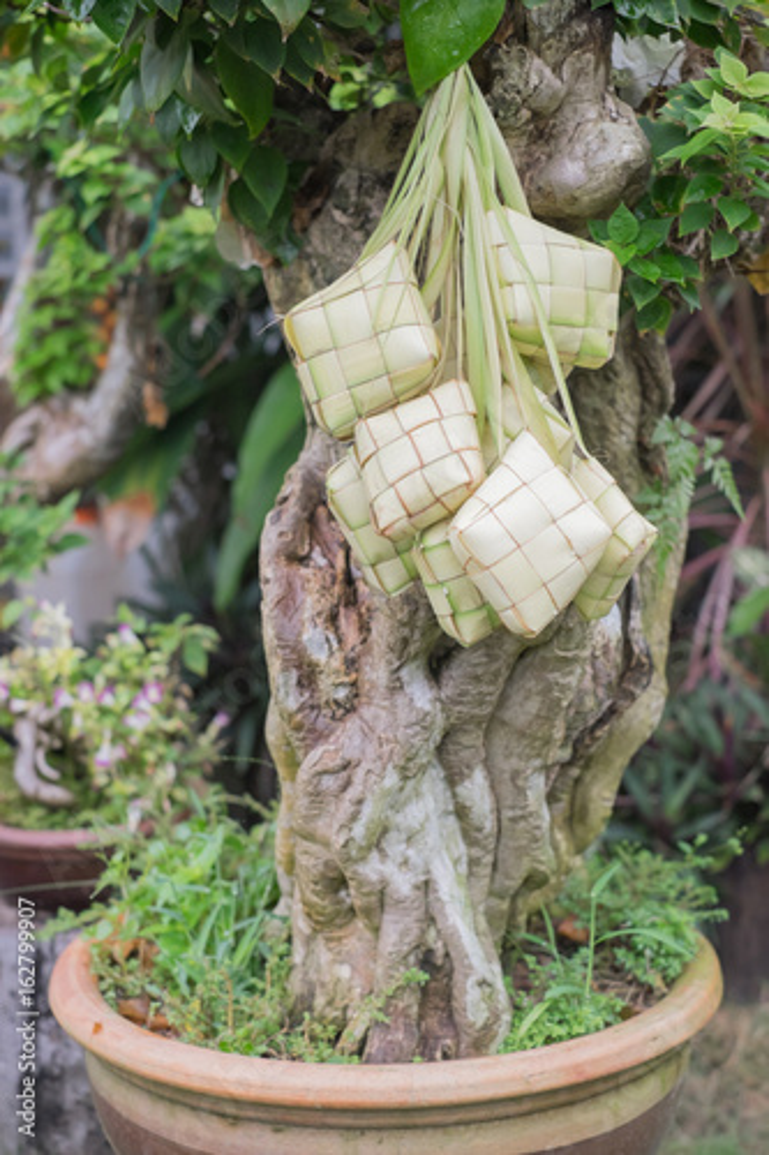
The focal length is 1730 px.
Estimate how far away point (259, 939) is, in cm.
132.5
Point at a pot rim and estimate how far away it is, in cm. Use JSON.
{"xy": [377, 1077], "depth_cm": 107.1}
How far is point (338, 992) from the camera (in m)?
1.219
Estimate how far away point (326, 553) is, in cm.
122.3
